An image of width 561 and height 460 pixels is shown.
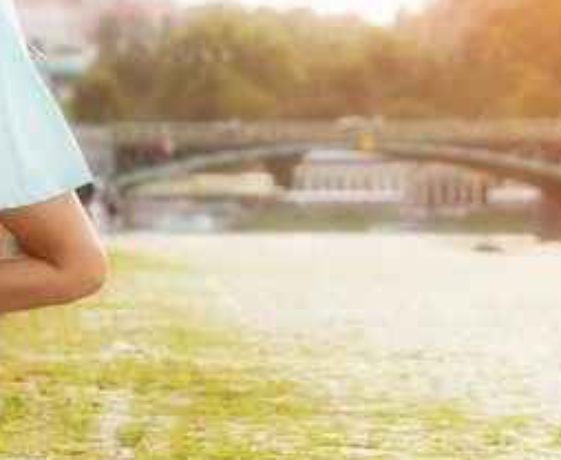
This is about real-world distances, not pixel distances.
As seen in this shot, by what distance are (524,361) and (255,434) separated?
3.84 metres

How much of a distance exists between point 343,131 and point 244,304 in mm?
56412

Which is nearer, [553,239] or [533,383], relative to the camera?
[533,383]

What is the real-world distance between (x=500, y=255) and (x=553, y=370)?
36.9 metres

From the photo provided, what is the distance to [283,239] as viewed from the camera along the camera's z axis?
60.8m

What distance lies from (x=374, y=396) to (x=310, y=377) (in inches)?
37.1

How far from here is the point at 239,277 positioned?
24.1 meters

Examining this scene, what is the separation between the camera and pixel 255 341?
442 inches

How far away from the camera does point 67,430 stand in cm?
637

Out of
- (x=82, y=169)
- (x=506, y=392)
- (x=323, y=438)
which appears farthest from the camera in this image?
(x=506, y=392)

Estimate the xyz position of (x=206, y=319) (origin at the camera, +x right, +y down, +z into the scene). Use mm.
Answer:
(-483, 582, 13485)

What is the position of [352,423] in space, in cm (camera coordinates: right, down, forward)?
(23, 63, 680)

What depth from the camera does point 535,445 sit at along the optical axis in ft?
20.5

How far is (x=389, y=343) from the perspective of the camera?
11267mm

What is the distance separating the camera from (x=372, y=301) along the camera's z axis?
17327mm

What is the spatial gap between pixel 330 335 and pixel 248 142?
59103mm

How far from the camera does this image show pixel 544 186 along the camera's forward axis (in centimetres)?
7247

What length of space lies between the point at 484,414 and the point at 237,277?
16.8 metres

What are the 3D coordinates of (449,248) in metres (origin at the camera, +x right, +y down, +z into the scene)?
(4.62, 0.51, 56.76)

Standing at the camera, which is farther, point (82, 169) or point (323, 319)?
point (323, 319)

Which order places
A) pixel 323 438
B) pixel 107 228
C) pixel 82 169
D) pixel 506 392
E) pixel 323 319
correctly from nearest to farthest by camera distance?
pixel 82 169, pixel 323 438, pixel 506 392, pixel 323 319, pixel 107 228

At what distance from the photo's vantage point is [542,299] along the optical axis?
61.1 feet

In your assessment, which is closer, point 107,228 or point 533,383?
point 533,383
